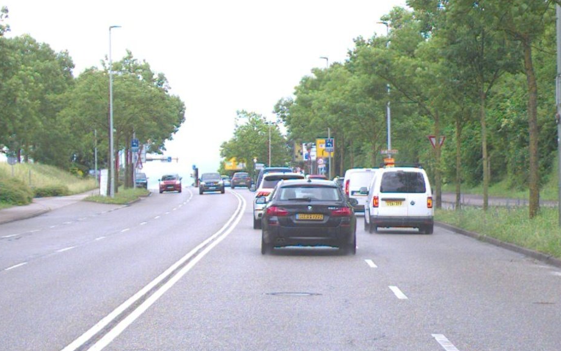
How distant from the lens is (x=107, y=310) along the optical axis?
2415 centimetres

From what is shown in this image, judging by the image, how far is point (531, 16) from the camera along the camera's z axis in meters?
50.2

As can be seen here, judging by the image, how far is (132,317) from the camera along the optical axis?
23.0m

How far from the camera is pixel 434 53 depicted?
6826cm

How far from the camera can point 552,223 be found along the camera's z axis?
46.3 m

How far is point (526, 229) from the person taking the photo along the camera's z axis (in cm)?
4757

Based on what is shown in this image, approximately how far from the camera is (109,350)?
18385 mm

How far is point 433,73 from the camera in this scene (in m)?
67.4
